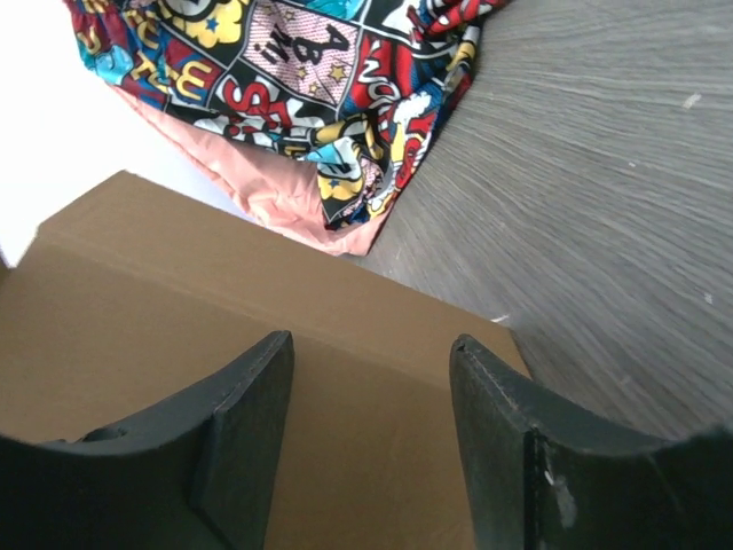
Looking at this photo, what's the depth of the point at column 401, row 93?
48.8 cm
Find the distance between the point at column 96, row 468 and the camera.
4.8 cm
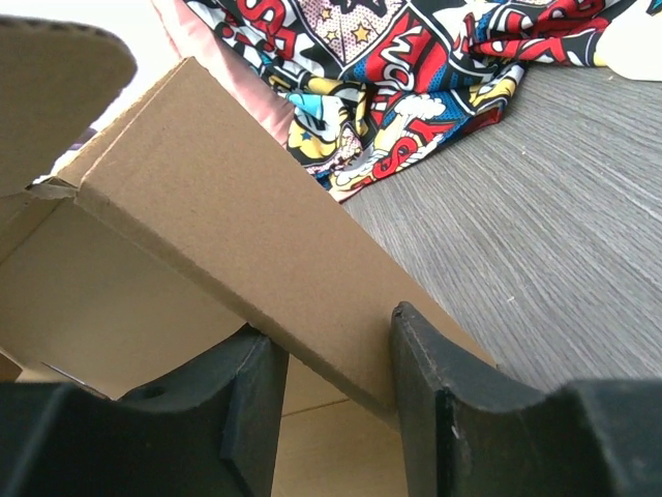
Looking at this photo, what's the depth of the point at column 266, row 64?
49.3 cm
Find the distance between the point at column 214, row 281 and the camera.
9.8 cm
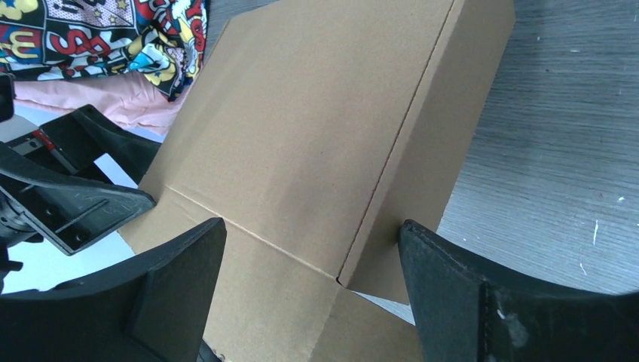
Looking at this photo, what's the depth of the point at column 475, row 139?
24.3 cm
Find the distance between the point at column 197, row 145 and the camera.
23.8 cm
